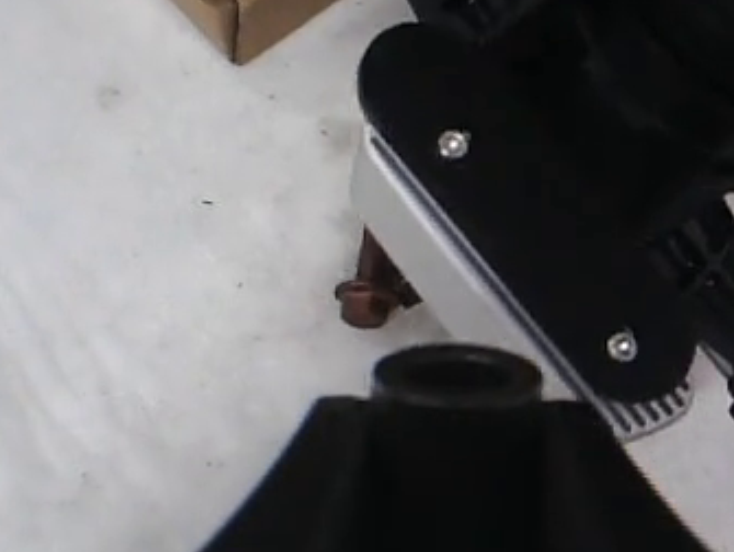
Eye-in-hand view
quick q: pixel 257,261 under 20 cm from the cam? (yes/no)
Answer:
no
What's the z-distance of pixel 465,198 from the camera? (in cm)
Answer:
17.8 cm or so.
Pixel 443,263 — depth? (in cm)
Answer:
The depth is 17.9 cm.
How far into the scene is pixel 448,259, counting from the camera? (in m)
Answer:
It's 0.177 m away.
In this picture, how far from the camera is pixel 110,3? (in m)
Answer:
That's 0.366 m.
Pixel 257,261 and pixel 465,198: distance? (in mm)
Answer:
About 170 mm apart.
